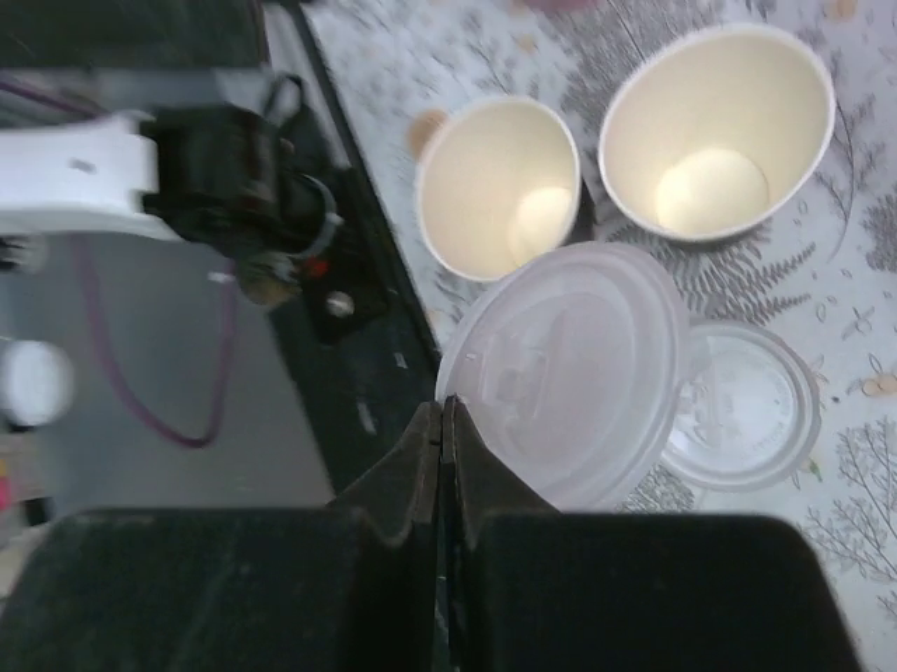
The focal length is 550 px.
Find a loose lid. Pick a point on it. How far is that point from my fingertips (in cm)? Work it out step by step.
Where the fingertips would meet: at (443, 413), depth ~ 14.9 cm
Loose lid: at (751, 406), depth ~ 29.9 cm
Forward = object depth - fingertip depth = 29.9 - 14.9 = 15.0 cm
Right of the fingertips ~ 16.7 cm
Down from the fingertips ~ 1.6 cm
Total distance = sqrt(forward**2 + right**2 + down**2) = sqrt(15.0**2 + 16.7**2 + 1.6**2) = 22.5 cm
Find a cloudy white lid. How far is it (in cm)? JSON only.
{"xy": [562, 371], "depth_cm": 15.2}
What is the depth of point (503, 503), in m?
0.081
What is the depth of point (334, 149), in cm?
45.9
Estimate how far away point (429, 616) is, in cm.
6.2
